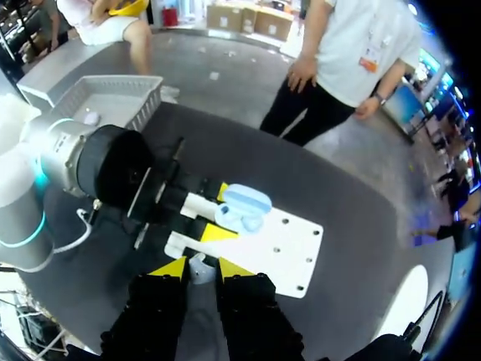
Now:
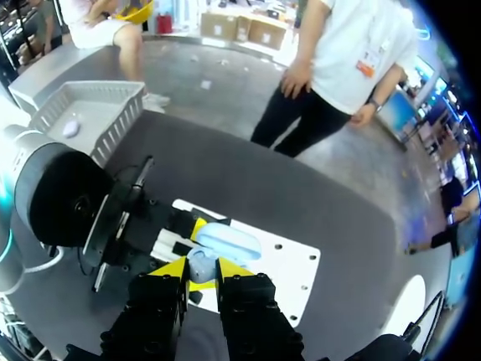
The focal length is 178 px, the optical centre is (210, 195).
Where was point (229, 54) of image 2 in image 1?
[236, 45]
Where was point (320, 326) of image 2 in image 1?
[324, 300]
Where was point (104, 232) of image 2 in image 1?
[147, 197]
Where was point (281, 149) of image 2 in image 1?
[289, 138]
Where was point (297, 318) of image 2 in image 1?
[303, 289]
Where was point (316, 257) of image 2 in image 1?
[319, 233]
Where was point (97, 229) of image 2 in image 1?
[141, 194]
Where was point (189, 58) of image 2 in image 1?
[197, 50]
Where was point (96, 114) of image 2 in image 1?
[116, 106]
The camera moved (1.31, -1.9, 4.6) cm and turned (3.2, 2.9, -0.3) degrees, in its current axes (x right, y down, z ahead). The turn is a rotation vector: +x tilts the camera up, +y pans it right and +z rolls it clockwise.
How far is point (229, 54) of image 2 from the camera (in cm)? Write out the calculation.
Match in image 1: (236, 45)
Lens distortion: too large to triangulate
Depth ≈ 189.0 cm
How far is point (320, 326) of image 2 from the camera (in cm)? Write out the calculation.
Match in image 1: (324, 300)
Lens distortion: too large to triangulate
Depth ≈ 23.7 cm
